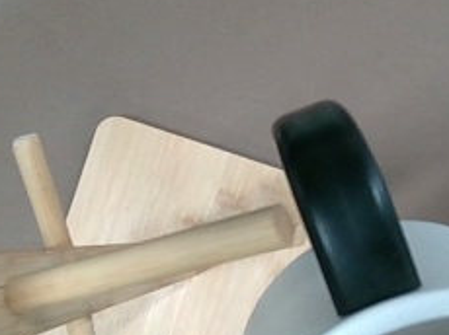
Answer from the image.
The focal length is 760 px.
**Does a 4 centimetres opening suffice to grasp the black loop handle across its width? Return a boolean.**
true

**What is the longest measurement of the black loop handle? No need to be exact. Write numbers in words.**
four centimetres

